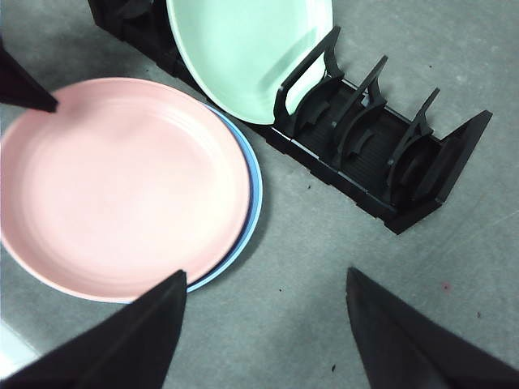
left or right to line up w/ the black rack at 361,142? right
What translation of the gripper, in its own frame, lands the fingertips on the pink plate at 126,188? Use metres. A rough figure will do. left 0.13, then down 0.04, then forward 0.21
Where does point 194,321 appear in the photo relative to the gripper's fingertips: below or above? Below
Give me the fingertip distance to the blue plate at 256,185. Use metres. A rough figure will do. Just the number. 0.21
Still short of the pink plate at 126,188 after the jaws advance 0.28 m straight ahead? No
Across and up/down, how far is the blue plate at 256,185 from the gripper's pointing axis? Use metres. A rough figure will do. left 0.01, then down 0.04
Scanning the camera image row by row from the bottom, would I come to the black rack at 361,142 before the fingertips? No
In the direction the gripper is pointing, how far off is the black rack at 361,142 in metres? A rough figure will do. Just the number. 0.27
